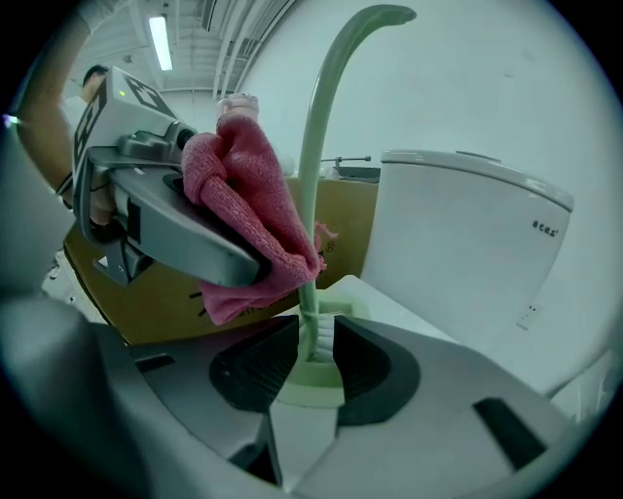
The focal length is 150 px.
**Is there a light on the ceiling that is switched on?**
Yes, a ceiling light is on in the background.

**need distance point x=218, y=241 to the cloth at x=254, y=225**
2.2 cm

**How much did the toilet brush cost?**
Can't tell from the photo

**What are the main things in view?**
A toilet brush, a cloth, a toilet tank, grippers, cardboard and a person's arm

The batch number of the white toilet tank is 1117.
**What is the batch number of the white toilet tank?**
The batch number of the white toilet tank is 1117.

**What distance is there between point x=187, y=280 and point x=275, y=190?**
32.6 cm

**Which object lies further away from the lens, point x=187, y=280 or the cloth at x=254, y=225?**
point x=187, y=280

